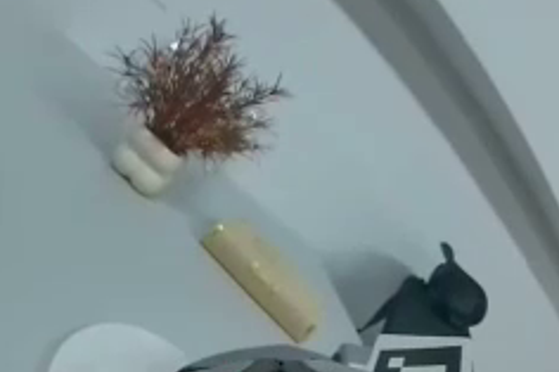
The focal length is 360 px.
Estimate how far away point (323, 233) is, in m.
1.11
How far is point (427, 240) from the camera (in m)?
1.18
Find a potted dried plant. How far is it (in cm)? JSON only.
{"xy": [195, 103], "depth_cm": 46.5}
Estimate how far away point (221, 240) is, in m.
0.53
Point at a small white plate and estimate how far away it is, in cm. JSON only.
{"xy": [105, 361], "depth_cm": 23.0}
